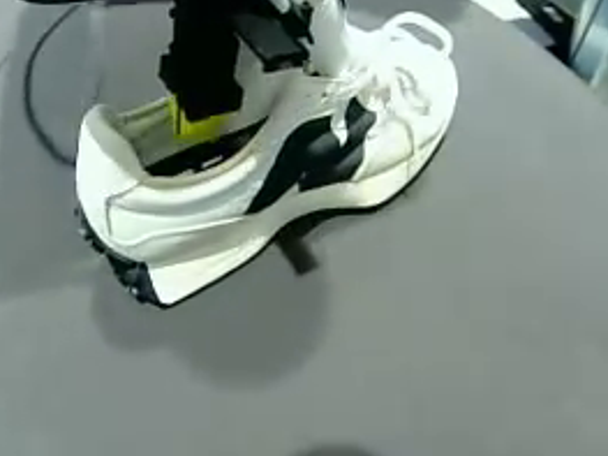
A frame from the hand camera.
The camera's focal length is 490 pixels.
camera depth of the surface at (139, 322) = 292 millimeters
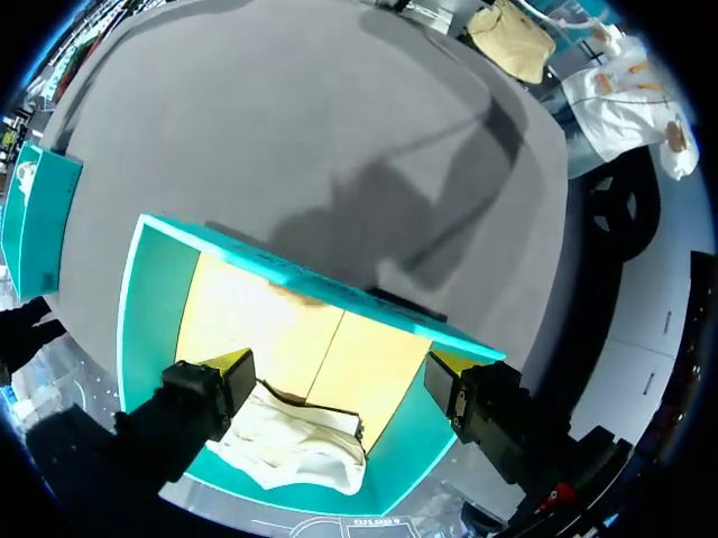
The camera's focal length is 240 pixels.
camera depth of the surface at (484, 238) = 342 millimeters
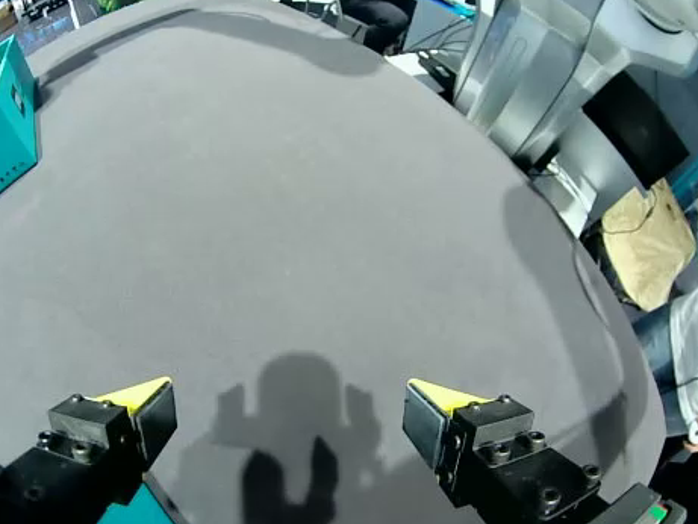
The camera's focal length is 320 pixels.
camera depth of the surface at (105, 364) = 214 millimeters
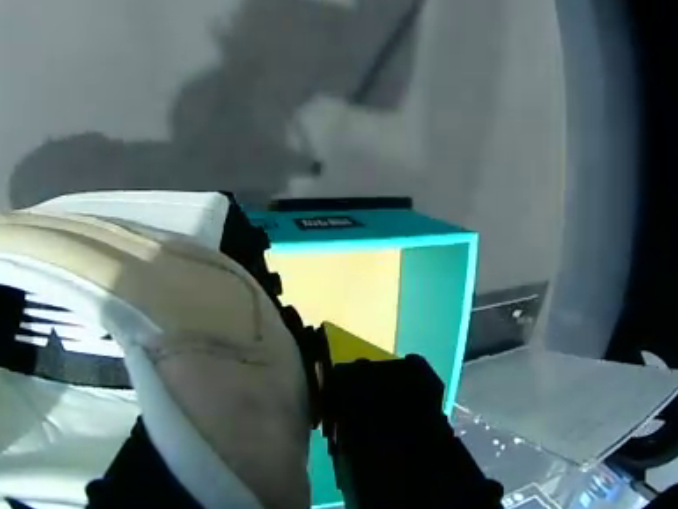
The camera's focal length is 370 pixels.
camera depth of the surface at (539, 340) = 548 millimeters
